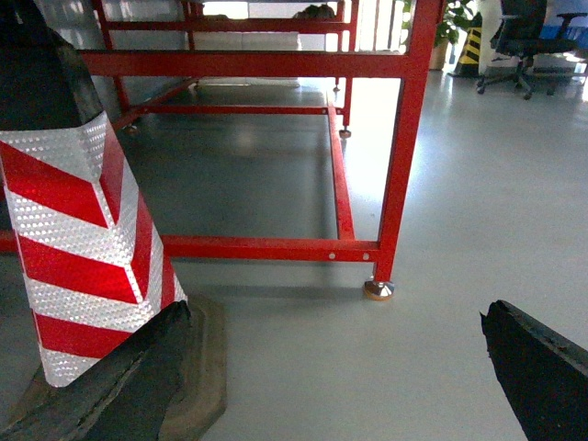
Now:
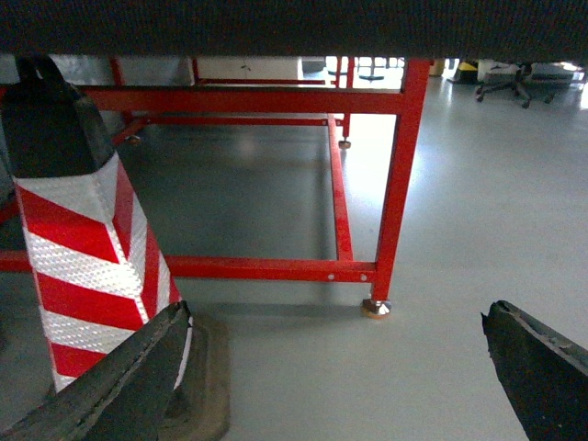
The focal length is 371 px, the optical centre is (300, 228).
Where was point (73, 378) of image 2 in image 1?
[60, 356]
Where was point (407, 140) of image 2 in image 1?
[411, 108]
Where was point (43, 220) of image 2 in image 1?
[25, 178]
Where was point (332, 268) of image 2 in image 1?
[333, 247]
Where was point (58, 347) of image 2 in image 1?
[43, 319]
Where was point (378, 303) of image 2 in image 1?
[381, 284]
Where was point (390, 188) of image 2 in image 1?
[393, 160]
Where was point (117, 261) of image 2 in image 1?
[105, 225]
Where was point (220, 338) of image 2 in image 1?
[217, 319]
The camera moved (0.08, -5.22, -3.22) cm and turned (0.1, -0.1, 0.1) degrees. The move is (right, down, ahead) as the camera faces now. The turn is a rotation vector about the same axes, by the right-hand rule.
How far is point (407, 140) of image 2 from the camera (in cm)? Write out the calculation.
Match in image 1: (411, 108)
Lens distortion: small
With the camera's turn undone = (411, 108) rotated by (-0.1, 0.1, -0.1) degrees = (411, 108)
Parallax in y = 108 - 140 = -32 px
Pixels from centre = 108 - 228 = -120 px
Depth = (focal length · move down - pixels from centre · move ahead) / parallax = (371 · (-5.22) - (-120) · (-3.22)) / (-32) = (-1936.62 - 386.4) / (-32) = -2323.02 / (-32) = 72.6 cm
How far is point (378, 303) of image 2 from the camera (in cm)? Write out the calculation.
Match in image 1: (381, 284)
Lens distortion: small
With the camera's turn undone = (381, 284) rotated by (-0.1, 0.1, -0.1) degrees = (382, 285)
Parallax in y = 285 - 303 = -18 px
Pixels from centre = 285 - 228 = 57 px
Depth = (focal length · move down - pixels from centre · move ahead) / parallax = (371 · (-5.22) - 57 · (-3.22)) / (-18) = (-1936.62 - (-183.54)) / (-18) = -1753.08 / (-18) = 97.4 cm
